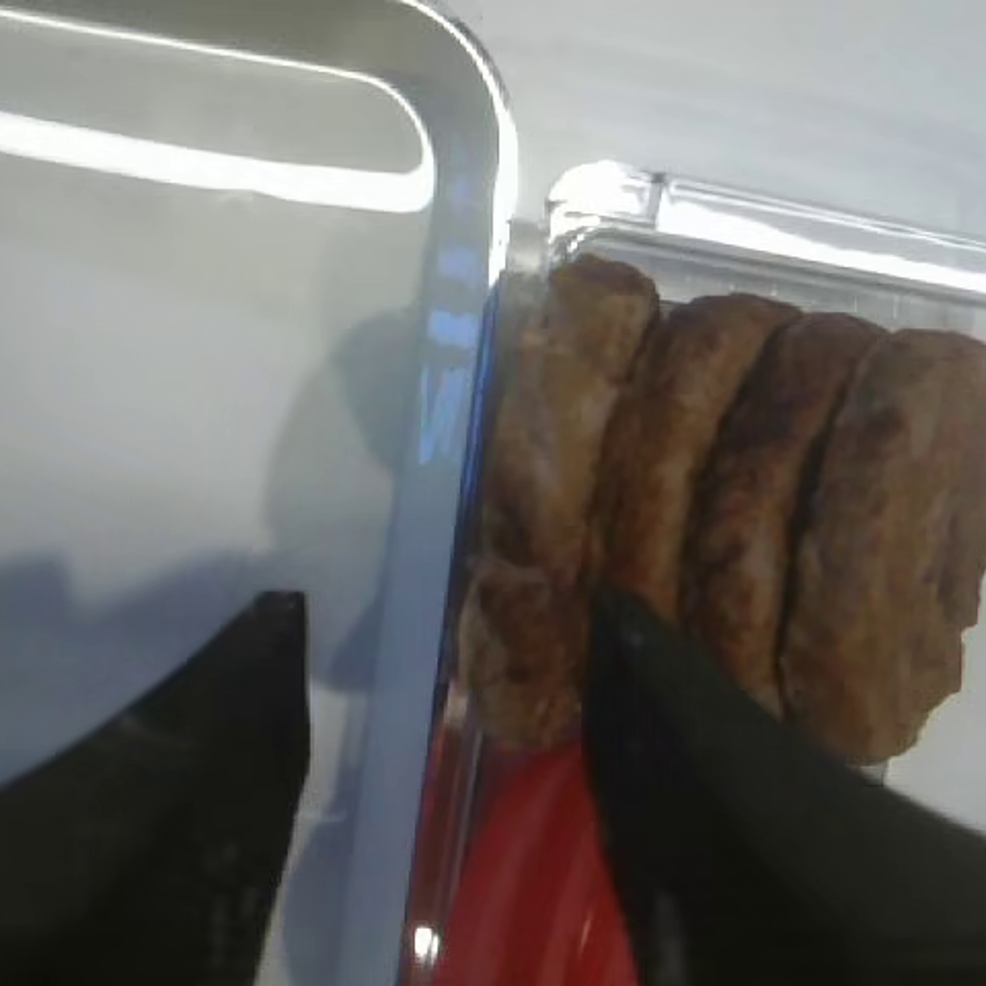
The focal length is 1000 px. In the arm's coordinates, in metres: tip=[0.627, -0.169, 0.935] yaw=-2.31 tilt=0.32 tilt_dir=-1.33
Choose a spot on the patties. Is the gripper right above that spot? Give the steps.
Patties: at (759, 533)
Going straight down, the gripper lands at: (368, 525)
Gap right in the picture ≈ 0.063 m
Gap up in the picture ≈ 0.006 m
Picture right, in the arm's axes = (cos(yaw), sin(yaw)) = (cos(-2.31), sin(-2.31)) = (-0.674, -0.739)
Picture up, in the arm's axes = (-sin(yaw), cos(yaw)) = (0.739, -0.674)
Move = gap right * picture right + gap up * picture up = 0.063 * (-0.674, -0.739) + 0.006 * (0.739, -0.674) = (-0.038, -0.051) m
Target = tip + move = (0.627, -0.169) + (-0.038, -0.051) = (0.589, -0.220) m
Distance to move = sqrt((-0.038)^2 + (-0.051)^2) = 0.064 m
Lined up (within 0.02 m)? 0.064 >= 0.02, so no
